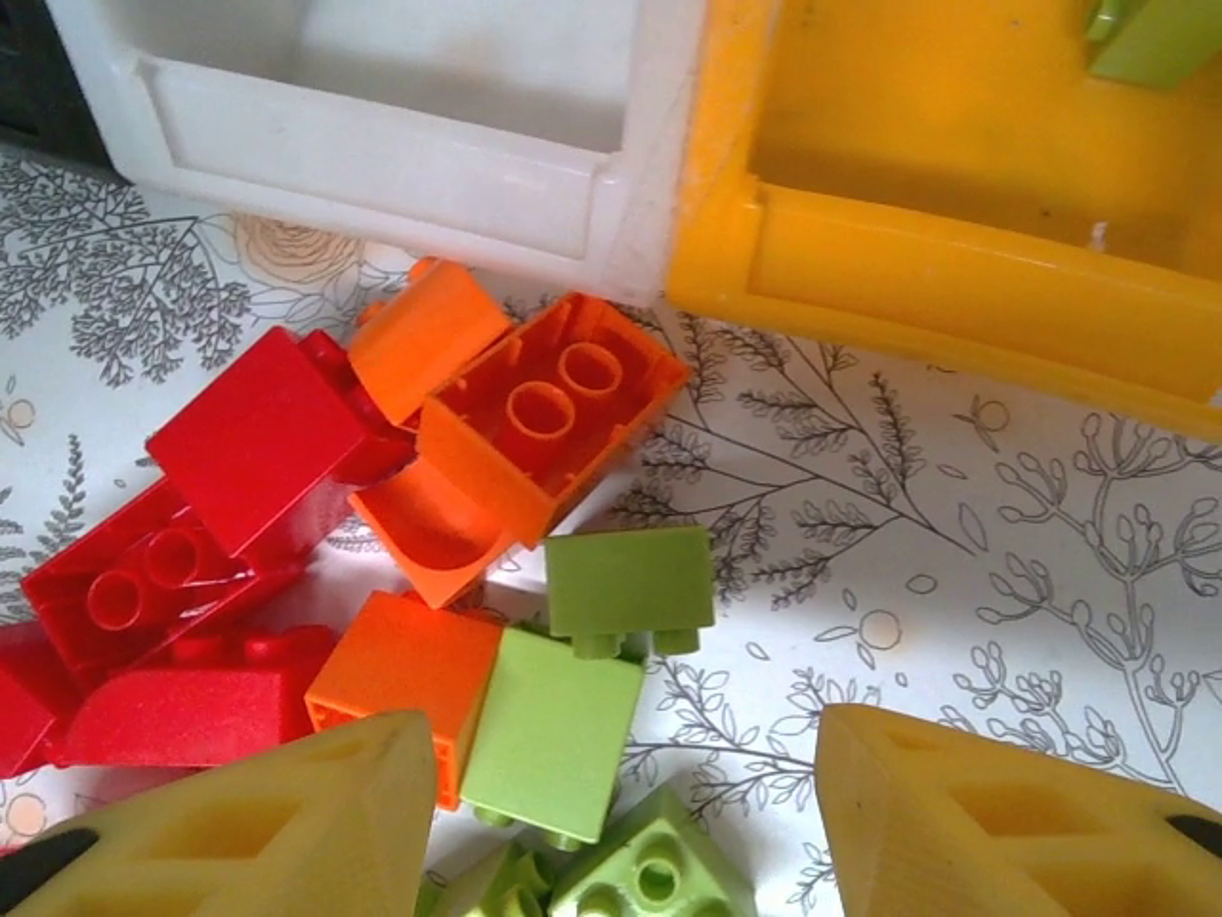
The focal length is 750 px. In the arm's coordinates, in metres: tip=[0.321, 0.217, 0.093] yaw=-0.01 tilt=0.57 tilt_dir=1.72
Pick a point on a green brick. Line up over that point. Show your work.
Green brick: pixel (617, 583)
Going straight down, the gripper lands at: (655, 662)
Error right in the image ≈ -0.006 m
Error up in the image ≈ 0.018 m
Image right, in the arm's axes = (cos(yaw), sin(yaw)) = (cos(-0.01), sin(-0.01)) = (1.000, -0.010)
Image up, in the arm's axes = (-sin(yaw), cos(yaw)) = (0.010, 1.000)
Move = error right × image right + error up × image up = -0.006 × (1.000, -0.010) + 0.018 × (0.010, 1.000) = (-0.006, 0.018) m
New position = tip + move = (0.321, 0.217) + (-0.006, 0.018) = (0.315, 0.235) m
Distance to move = √((-0.006)² + 0.018²) = 0.019 m
Already lined up (within 0.02 m)? 0.019 < 0.02, so yes
